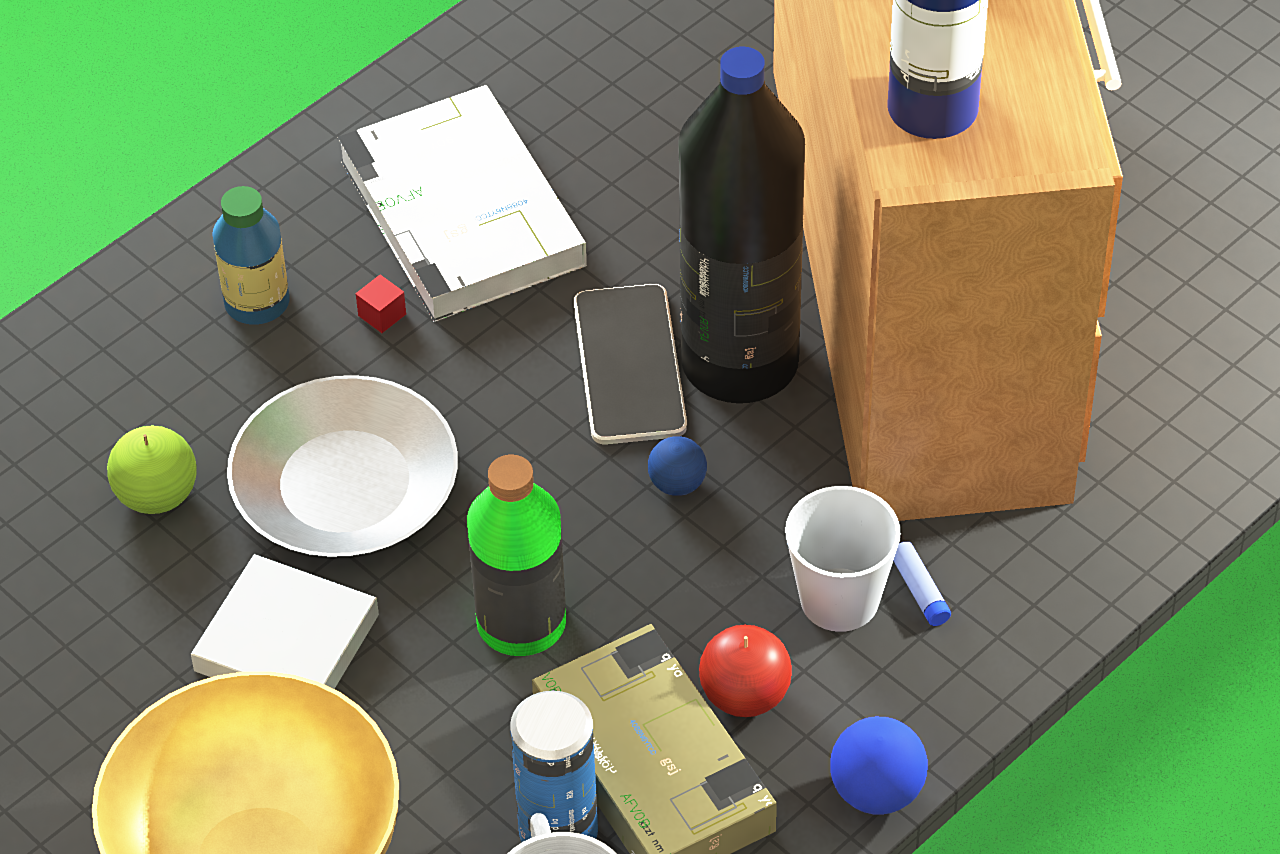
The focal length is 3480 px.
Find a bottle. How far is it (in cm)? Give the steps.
Position in the image: (517, 561)
Edges: (470, 558), (562, 552)
Size in the image = √((562 − 470)² + (558 − 552)²) = 92 px
Physical size ≈ 6.2 cm
Distance from the camera = focal length × physical size ÷ size in the image = 3480 × 6.2 ÷ 92 = 234.5 cm
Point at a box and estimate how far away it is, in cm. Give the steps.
Position in the image: (285, 625)
Edges: (218, 610), (352, 658)
Size in the image = √((352 − 218)² + (658 − 610)²) = 142 px
Physical size ≈ 10.2 cm
Distance from the camera = focal length × physical size ÷ size in the image = 3480 × 10.2 ÷ 142 = 250.0 cm
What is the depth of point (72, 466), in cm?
254.4
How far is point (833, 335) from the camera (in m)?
2.547
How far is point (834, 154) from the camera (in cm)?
243.3
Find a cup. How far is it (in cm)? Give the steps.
Position in the image: (841, 554)
Edges: (813, 622), (856, 488)
Size in the image = √((856 − 813)² + (622 − 488)²) = 141 px
Physical size ≈ 9.9 cm
Distance from the camera = focal length × physical size ÷ size in the image = 3480 × 9.9 ÷ 141 = 244.3 cm
